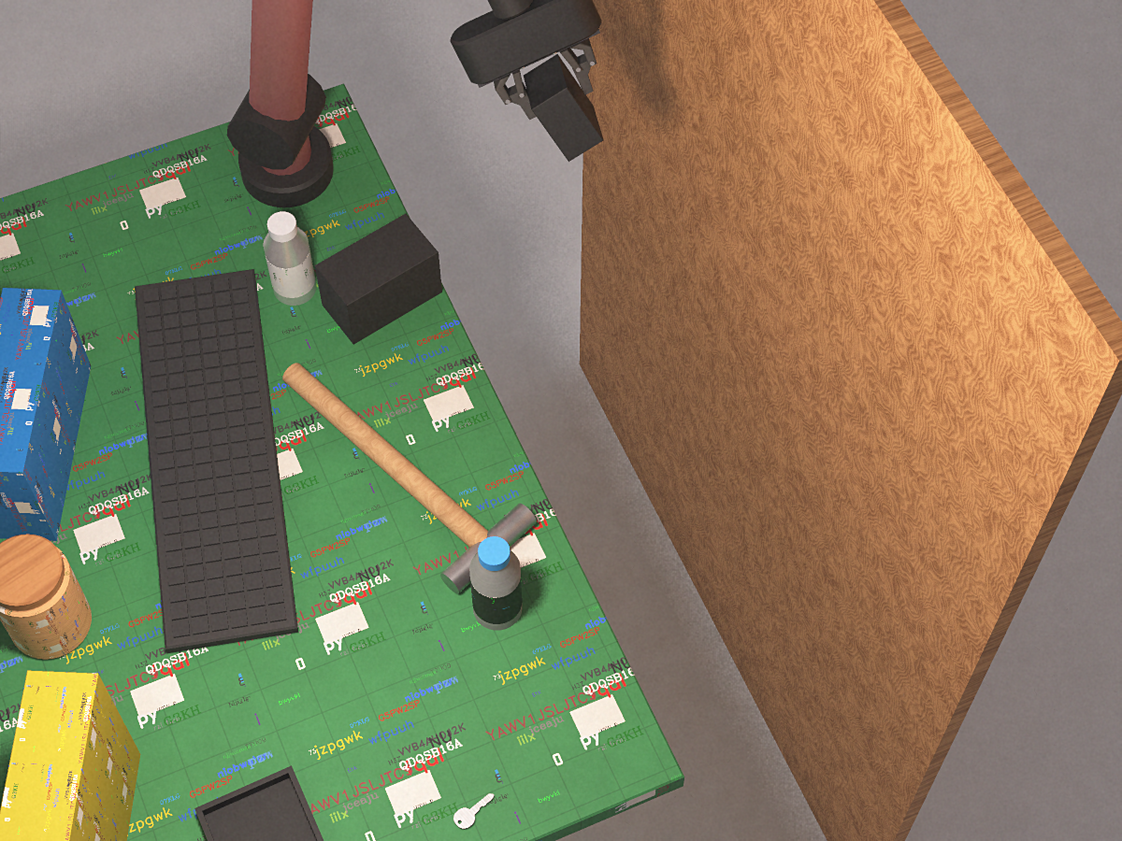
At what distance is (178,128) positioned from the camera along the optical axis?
10.952ft

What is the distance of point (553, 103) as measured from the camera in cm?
190.0

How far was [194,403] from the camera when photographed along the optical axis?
2064 millimetres

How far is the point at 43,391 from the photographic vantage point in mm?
1932

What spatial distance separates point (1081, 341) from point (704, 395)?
1035mm

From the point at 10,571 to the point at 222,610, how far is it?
21.2 centimetres

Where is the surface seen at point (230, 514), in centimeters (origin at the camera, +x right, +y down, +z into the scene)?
(-33.5, 9.5, 199.9)

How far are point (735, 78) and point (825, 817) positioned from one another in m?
1.142

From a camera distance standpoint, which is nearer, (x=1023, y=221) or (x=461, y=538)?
(x=1023, y=221)

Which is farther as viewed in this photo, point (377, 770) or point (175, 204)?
point (175, 204)

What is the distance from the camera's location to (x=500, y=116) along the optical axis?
335.2 cm

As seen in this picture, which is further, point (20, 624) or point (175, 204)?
point (175, 204)

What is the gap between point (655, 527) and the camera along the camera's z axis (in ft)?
9.717

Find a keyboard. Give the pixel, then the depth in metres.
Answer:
(213,463), 2.031 metres

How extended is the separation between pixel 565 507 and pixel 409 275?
0.952 meters

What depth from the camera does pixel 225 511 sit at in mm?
2000

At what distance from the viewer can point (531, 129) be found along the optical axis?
3338 mm

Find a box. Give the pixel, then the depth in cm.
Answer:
(37, 408), 191.6 cm

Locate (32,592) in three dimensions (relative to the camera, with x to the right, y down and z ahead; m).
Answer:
(-0.492, 0.161, 1.835)
